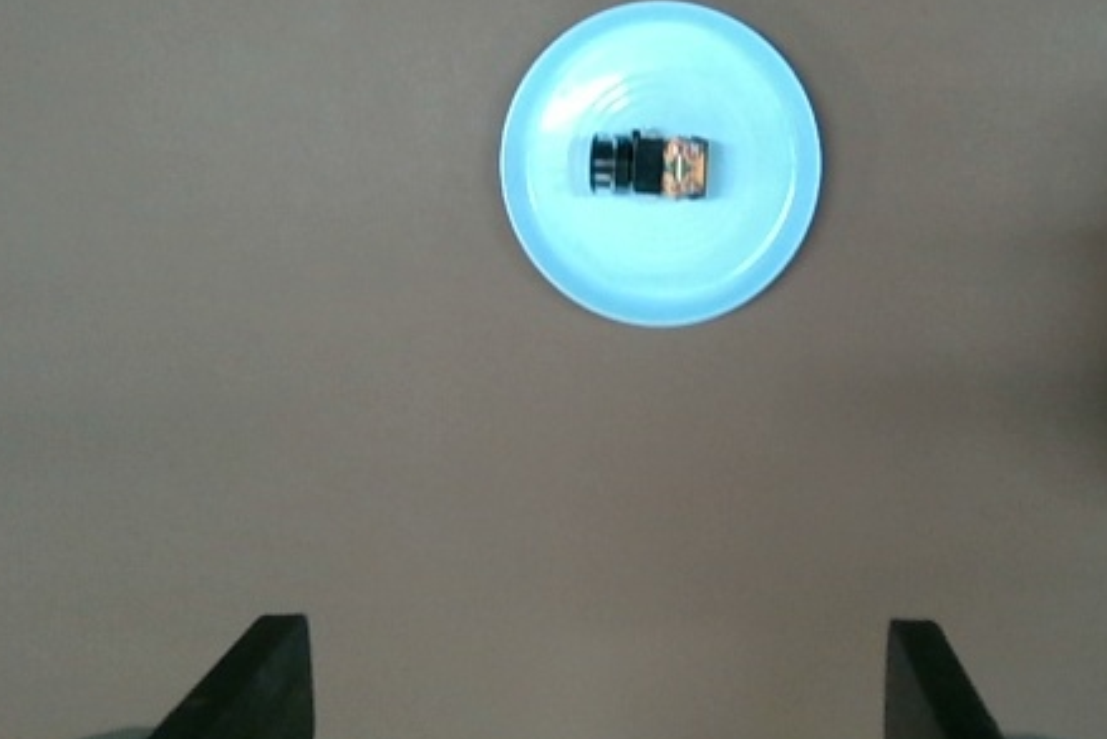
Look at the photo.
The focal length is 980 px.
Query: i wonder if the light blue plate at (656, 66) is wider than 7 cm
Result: yes
